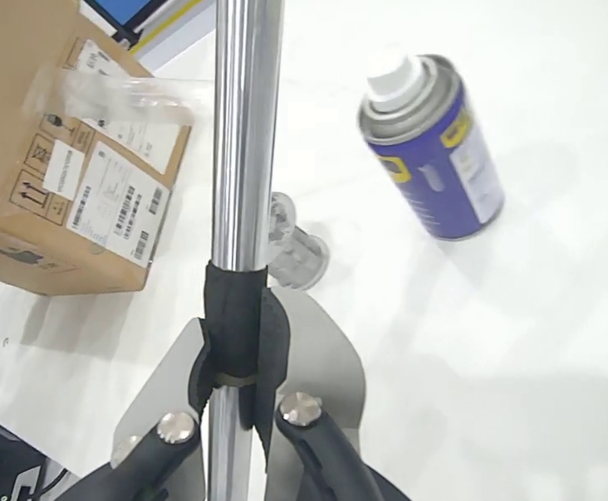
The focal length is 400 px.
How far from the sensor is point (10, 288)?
714 millimetres

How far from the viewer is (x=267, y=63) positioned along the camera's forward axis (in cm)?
9.5

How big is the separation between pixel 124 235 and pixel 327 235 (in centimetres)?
22.4

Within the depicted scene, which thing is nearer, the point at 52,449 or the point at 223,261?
the point at 223,261

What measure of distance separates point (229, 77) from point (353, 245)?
7.85 inches

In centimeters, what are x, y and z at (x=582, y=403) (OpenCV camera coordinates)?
(12.1, 6.7, 17.9)

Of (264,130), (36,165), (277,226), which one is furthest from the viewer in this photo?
(36,165)

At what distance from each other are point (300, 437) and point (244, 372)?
0.04 m

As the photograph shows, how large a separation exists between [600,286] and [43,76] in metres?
0.43

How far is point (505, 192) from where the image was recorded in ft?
0.79

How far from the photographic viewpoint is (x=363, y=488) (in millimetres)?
67

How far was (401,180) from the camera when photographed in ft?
0.67

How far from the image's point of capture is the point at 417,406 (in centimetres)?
21.5

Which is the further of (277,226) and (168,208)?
(168,208)

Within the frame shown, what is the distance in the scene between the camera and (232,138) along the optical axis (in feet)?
0.32

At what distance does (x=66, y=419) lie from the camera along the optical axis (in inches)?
16.15

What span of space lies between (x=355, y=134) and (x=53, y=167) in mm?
266

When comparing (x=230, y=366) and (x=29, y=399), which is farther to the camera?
(x=29, y=399)

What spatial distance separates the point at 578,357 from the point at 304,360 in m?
0.16

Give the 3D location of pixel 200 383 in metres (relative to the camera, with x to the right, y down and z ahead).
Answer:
(-0.026, 0.034, 0.097)

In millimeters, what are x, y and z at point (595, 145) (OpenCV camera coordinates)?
(149, -53, 224)

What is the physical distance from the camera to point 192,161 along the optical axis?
0.46m

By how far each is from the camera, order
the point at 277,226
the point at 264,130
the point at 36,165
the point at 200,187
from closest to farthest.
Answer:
the point at 264,130
the point at 277,226
the point at 36,165
the point at 200,187
